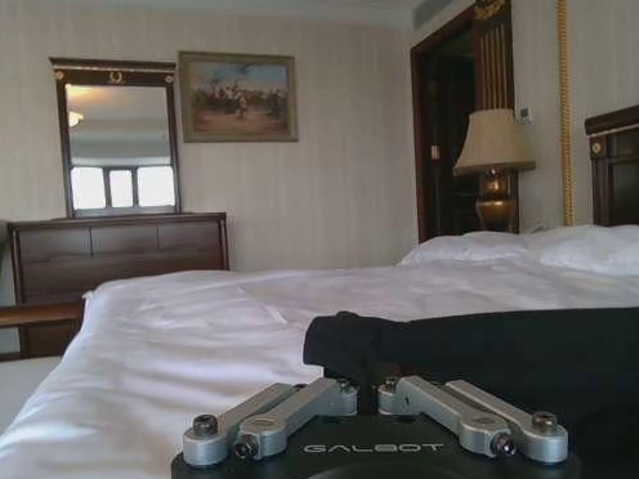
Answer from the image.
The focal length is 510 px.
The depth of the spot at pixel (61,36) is 3.21 m.
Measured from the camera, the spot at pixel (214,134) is 3.50 m away.
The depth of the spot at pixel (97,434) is 0.36 m.
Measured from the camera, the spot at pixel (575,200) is 2.50 m away.
